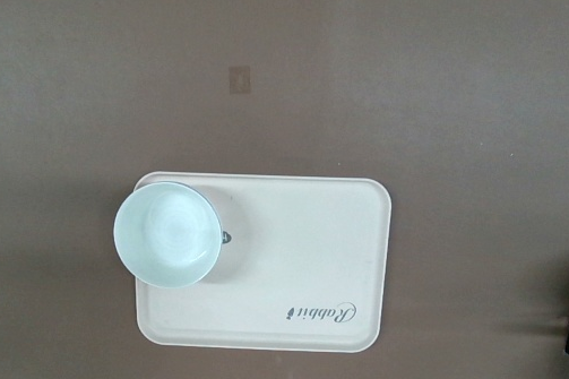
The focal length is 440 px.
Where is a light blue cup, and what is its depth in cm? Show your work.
Location: (170, 237)
Edges: (129, 196), (206, 273)
Size in pixels = sqrt((206 - 129)^2 + (273 - 196)^2) = 109 px
Actual size ≈ 11.8 cm
Depth = focal length * actual size / size in pixels = 440 * 11.8 / 109 = 47.6 cm
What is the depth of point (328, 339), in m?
0.56
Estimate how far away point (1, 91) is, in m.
0.51
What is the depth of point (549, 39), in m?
0.48
